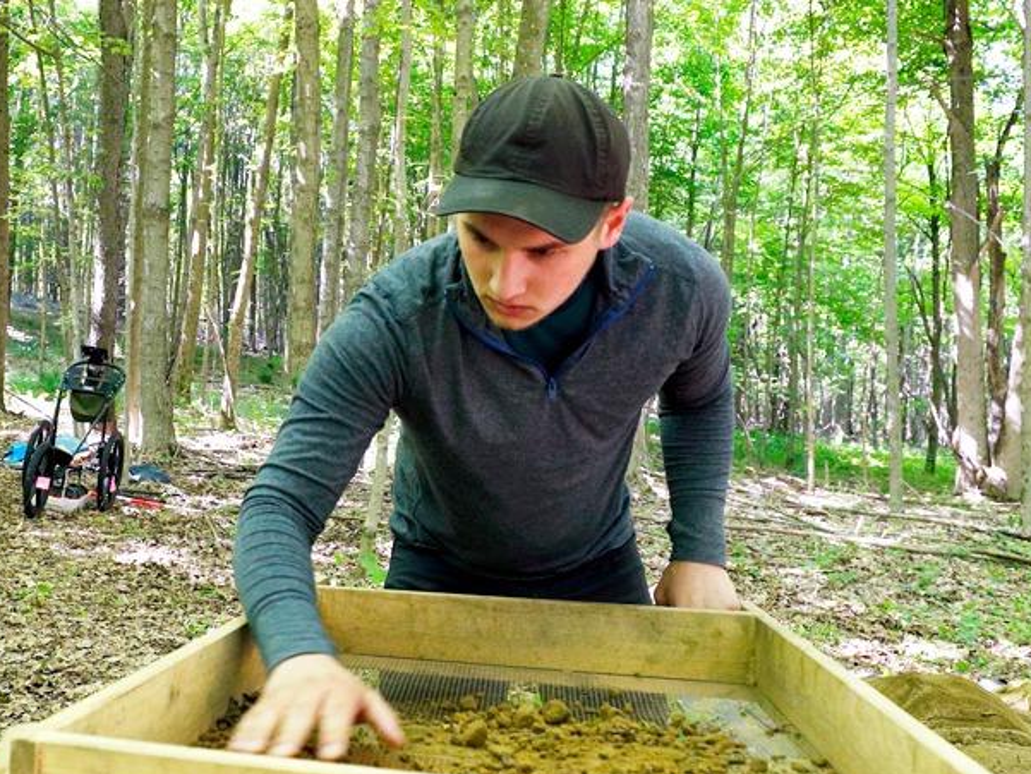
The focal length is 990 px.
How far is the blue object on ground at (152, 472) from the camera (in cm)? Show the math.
Edge pixels: (128, 472), (170, 477)
True size: about 40.0 cm
Size in pixels = sqrt((170 - 128)^2 + (477 - 472)^2) = 42 px
Depth = focal length * true size / size in pixels = 990 * 40.0 / 42 = 942.9 cm
